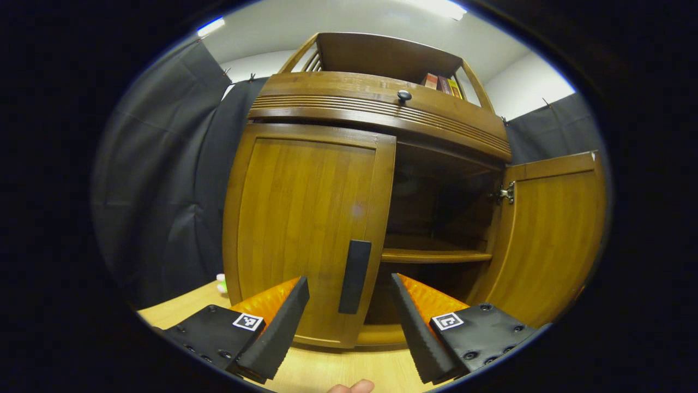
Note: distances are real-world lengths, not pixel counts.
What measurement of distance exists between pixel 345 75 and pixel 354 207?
31.1 cm

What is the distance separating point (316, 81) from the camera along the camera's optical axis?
276 mm

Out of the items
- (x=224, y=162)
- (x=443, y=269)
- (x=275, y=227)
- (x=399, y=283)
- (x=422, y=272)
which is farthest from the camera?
(x=224, y=162)

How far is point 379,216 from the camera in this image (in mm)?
281

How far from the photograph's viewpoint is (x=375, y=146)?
0.913ft

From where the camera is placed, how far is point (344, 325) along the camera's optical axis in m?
0.276

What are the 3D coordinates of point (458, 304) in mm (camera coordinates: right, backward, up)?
(72, -78, -78)

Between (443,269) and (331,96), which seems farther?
(443,269)

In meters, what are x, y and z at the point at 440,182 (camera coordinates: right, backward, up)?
(0.361, -0.615, 0.078)

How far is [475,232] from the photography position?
36.6 centimetres

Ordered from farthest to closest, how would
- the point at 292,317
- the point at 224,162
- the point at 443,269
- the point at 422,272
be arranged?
the point at 224,162
the point at 422,272
the point at 443,269
the point at 292,317

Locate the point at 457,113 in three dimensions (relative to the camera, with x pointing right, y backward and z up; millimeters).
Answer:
(231, -272, 205)

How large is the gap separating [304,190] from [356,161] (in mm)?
100

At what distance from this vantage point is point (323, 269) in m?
0.274

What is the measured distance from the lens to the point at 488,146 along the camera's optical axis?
264 mm

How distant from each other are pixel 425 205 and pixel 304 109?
0.567m

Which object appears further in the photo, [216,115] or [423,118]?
[216,115]

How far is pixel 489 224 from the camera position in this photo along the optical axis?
0.310m

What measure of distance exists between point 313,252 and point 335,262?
41mm

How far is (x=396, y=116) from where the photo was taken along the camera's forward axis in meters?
0.270

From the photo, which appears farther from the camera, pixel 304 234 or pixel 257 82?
pixel 257 82

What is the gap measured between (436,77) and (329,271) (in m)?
0.762

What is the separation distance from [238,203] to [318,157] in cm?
16.8
